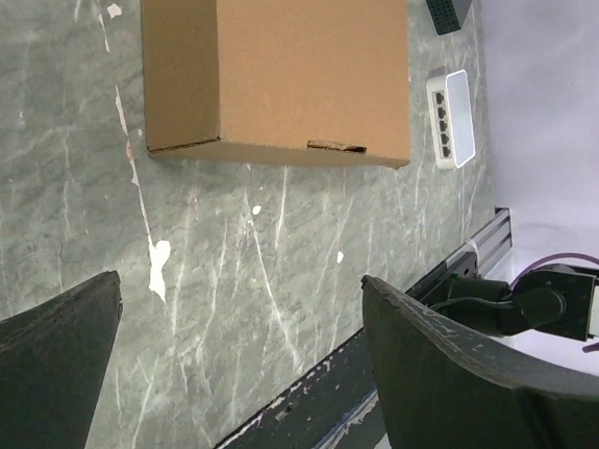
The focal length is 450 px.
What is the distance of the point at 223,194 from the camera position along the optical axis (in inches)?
10.89

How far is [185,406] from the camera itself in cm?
25.5

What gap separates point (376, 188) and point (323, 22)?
0.659 feet

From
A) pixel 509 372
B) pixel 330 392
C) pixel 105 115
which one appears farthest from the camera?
pixel 330 392

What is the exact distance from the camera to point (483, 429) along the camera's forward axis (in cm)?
7.2

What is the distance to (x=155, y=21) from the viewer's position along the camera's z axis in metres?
0.221

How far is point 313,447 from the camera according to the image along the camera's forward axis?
352 mm

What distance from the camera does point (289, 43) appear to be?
228 mm

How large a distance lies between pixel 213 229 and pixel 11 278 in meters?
0.115

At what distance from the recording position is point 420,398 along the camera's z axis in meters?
0.098

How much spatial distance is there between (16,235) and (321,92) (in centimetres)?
16.8

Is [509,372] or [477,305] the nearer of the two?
[509,372]

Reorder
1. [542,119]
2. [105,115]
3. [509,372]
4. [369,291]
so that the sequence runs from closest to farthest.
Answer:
[509,372], [369,291], [105,115], [542,119]

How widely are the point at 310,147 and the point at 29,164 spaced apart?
0.139 m

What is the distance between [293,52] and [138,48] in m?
0.081

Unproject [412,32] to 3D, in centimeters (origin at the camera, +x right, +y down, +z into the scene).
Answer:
(11.5, -19.9, 48.0)

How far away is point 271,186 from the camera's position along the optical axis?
31.1cm

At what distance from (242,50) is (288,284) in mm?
175

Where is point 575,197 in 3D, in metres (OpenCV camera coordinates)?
(0.410, -0.040, 0.707)

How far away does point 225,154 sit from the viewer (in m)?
0.246

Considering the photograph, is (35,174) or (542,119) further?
(542,119)

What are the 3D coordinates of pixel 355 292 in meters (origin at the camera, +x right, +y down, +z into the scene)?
(0.048, 0.059, 0.401)

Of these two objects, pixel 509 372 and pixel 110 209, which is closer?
pixel 509 372
